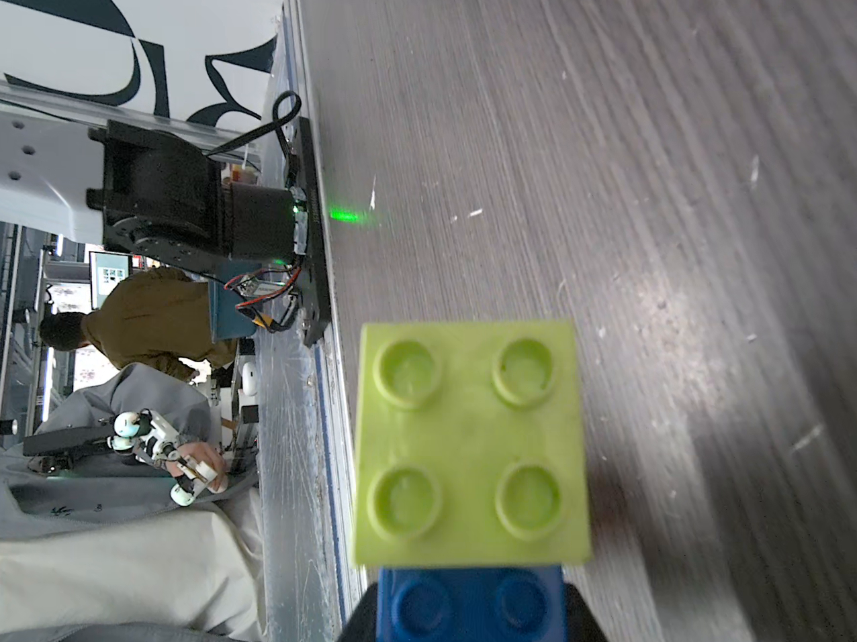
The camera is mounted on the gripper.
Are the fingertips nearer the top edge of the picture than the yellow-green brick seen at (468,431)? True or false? False
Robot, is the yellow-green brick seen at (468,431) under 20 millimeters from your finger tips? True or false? False
